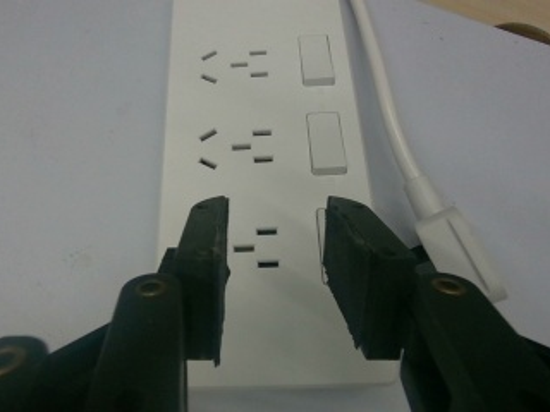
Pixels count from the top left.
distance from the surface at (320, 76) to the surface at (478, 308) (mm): 127
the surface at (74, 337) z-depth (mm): 153
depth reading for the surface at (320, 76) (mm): 168
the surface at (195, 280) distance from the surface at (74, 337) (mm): 115
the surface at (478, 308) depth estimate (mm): 67
